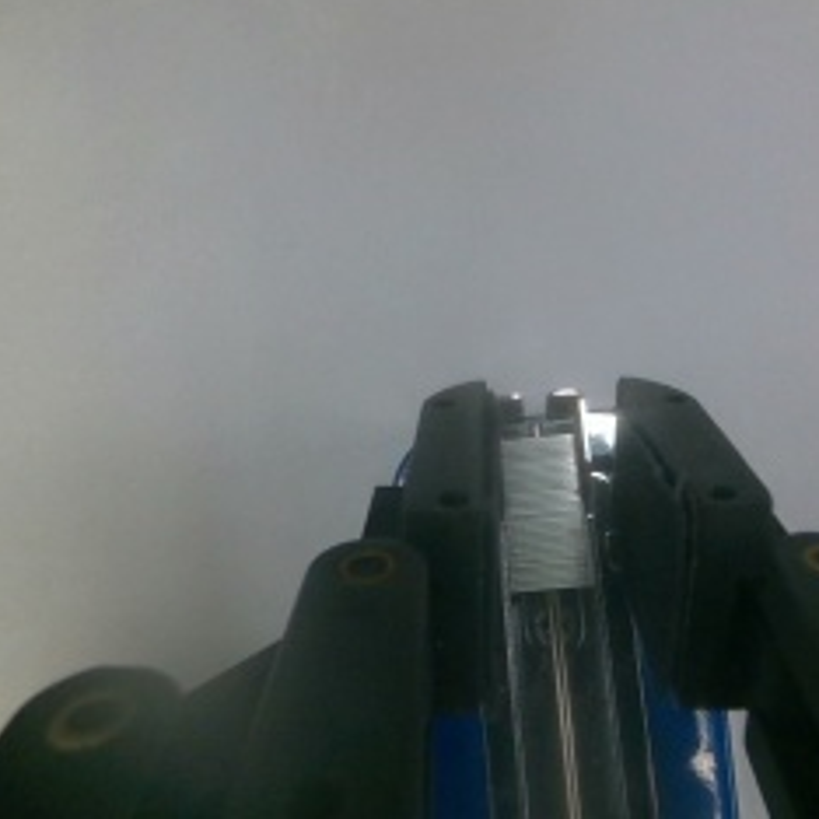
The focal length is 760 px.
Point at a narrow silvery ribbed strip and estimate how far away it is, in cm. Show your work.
Location: (544, 537)
Endpoints: (537, 440), (552, 590)
Span in pixels = √((552 - 537)² + (590 - 440)²) = 151 px
True span ≈ 1.9 cm
Depth = focal length × true span / span in pixels = 760 × 1.9 / 151 = 9.6 cm
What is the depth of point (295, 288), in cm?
17.2
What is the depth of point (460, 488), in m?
0.078
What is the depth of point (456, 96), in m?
0.186
